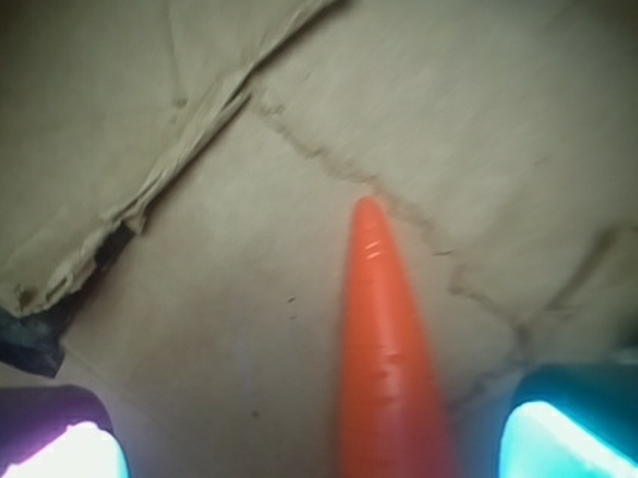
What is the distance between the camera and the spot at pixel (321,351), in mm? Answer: About 146 millimetres.
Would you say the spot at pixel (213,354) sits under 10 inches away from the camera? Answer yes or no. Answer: Yes.
